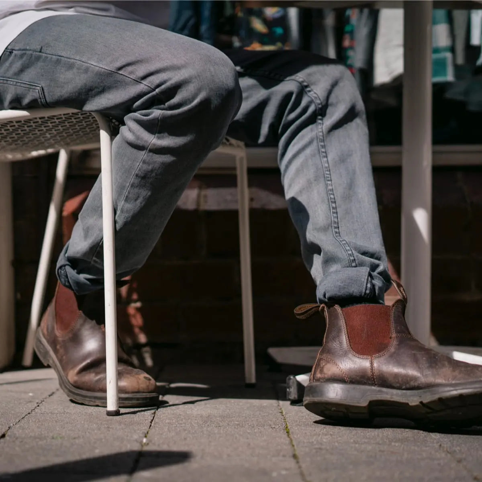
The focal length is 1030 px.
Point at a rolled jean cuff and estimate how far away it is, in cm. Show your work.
Pixel: (352, 286)
Endpoints: (316, 286), (387, 284)
Apparent size = sqrt((387 - 316)**2 + (286 - 284)**2) = 71 px
Real size ~ 11.0 cm
Depth = focal length * real size / apparent size = 1030 * 11.0 / 71 = 159.6 cm
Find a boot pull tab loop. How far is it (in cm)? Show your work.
Pixel: (307, 310)
Endpoints: (294, 313), (323, 305)
Apparent size = sqrt((323 - 294)**2 + (313 - 305)**2) = 30 px
Real size ~ 5.0 cm
Depth = focal length * real size / apparent size = 1030 * 5.0 / 30 = 171.7 cm
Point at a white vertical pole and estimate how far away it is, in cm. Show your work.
Pixel: (109, 265)
Endpoints: (101, 116), (111, 415)
Apparent size = sqrt((111 - 101)**2 + (415 - 116)**2) = 299 px
Real size ~ 47.0 cm
Depth = focal length * real size / apparent size = 1030 * 47.0 / 299 = 161.9 cm
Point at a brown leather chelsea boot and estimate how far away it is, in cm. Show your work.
Pixel: (87, 352)
Endpoints: (48, 305), (132, 405)
Apparent size = sqrt((132 - 48)**2 + (405 - 305)**2) = 131 px
Real size ~ 22.2 cm
Depth = focal length * real size / apparent size = 1030 * 22.2 / 131 = 174.5 cm
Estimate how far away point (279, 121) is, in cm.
183.4
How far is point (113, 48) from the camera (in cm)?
159.5
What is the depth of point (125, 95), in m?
1.599
